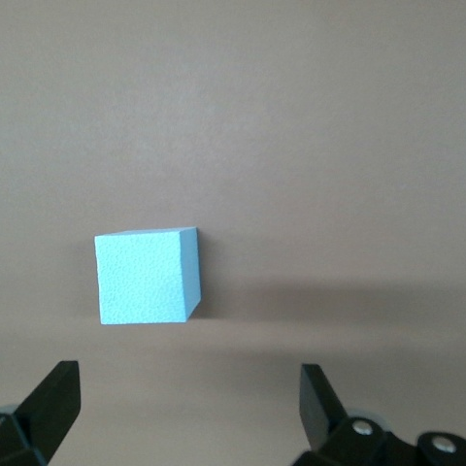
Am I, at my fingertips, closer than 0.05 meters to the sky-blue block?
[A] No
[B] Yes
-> A
